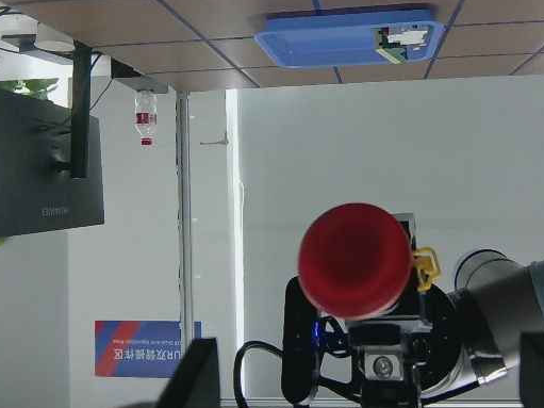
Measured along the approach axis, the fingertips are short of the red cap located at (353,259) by 5 cm.
